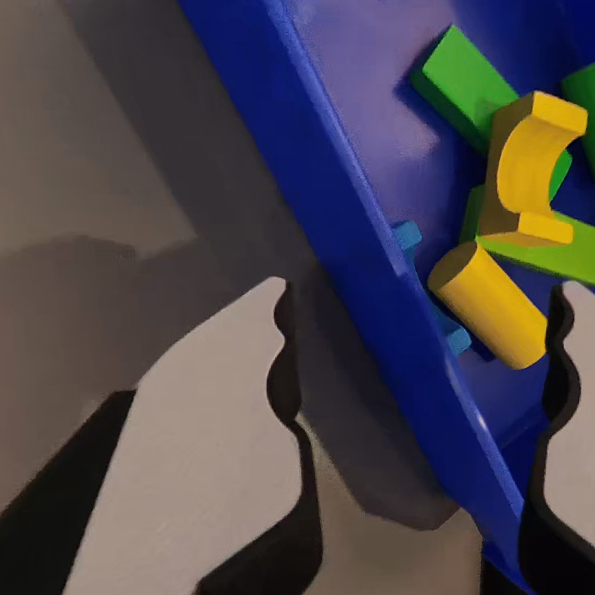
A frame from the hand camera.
Calculate the distance from the spot at (397,58) to the spot at (309,377). Give it in inches. Roughly is fine. Digits only. 6
Calculate the distance from the spot at (89,362) to the spot at (151,335). Give it in inches. Roughly is fine. Digits only. 1
Calculate the distance from the spot at (465,570) to the spot at (207,51). Give it in inches. Roughly is fine. Digits only. 10
If I'm looking through this camera, how far away is the spot at (309,377)? Give it in inches. Roughly is fine. Digits only. 10
